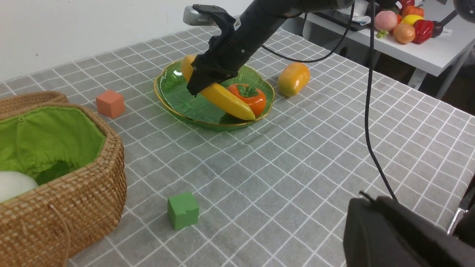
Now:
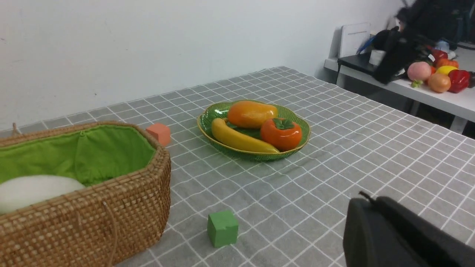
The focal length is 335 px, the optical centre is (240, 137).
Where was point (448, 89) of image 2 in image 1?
[412, 40]
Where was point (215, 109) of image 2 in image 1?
[174, 71]
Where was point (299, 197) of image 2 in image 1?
[261, 169]
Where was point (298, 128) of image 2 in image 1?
[262, 96]
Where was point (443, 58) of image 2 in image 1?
[410, 5]
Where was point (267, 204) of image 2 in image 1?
[229, 178]
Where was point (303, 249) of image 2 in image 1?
[263, 225]
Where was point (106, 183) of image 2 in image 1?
[51, 184]
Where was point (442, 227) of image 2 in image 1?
[395, 192]
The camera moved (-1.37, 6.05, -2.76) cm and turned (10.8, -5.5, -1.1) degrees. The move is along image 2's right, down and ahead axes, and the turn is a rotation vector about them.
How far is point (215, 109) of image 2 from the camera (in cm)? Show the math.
Same point in image 1: (174, 71)
Lens distortion: small
Corrected for the turn = (174, 71) rotated by (-10.8, 5.5, 1.1) degrees = (209, 135)
Shift in y = 135 − 109 = 26 px
Pixels from centre = 135 − 137 = -2 px
Depth = (focal length × move down − pixels from centre × move ahead) ÷ shift = (335 × 6.05 − (-2) × (-2.76)) ÷ 26 = (2026.75 − 5.52) ÷ 26 = 2021.23 ÷ 26 = 77.7 cm
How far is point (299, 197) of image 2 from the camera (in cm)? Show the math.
Same point in image 1: (261, 169)
Lens distortion: small
Corrected for the turn = (261, 169) rotated by (-10.8, 5.5, 1.1) degrees = (294, 236)
Shift in y = 236 − 197 = 39 px
Pixels from centre = 236 − 137 = 99 px
Depth = (focal length × move down − pixels from centre × move ahead) ÷ shift = (335 × 6.05 − 99 × (-2.76)) ÷ 39 = (2026.75 − (-273.24)) ÷ 39 = 2299.99 ÷ 39 = 59.0 cm
